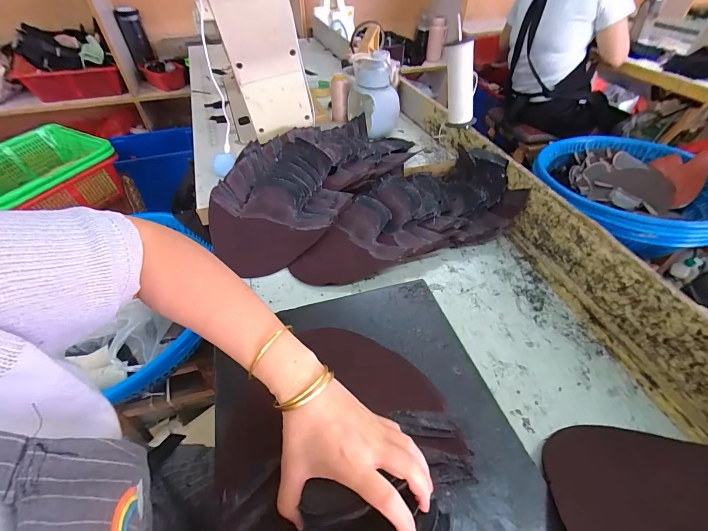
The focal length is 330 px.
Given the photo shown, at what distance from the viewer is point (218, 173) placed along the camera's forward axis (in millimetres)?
659

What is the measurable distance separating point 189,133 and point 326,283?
128.0 cm

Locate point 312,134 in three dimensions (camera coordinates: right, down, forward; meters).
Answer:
(-0.090, -0.288, 0.716)

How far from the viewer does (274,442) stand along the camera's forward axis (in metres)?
0.311

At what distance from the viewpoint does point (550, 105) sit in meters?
1.267

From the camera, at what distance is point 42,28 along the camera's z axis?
122.7cm

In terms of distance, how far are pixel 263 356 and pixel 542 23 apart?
1.456 metres

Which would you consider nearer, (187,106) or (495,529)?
(495,529)

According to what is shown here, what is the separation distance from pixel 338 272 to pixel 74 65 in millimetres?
1538

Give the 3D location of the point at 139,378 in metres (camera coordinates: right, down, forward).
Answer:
(-0.376, 0.198, 0.574)

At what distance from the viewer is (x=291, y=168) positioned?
0.593 meters

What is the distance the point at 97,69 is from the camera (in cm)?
130.9

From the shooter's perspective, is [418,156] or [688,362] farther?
[418,156]

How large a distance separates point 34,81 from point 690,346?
2.025 m

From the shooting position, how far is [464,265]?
1.811ft

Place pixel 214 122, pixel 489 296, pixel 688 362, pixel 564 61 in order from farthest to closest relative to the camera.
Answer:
pixel 564 61 > pixel 214 122 > pixel 489 296 > pixel 688 362

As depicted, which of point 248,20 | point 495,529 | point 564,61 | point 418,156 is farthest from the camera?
point 564,61

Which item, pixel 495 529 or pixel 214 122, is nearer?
pixel 495 529

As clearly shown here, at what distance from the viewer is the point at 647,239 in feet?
2.703

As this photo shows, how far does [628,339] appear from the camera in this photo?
43.1cm

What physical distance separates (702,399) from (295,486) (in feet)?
1.456

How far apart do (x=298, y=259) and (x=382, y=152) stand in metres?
0.295

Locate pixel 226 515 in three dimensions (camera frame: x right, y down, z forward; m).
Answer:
(-0.104, 0.204, 0.267)
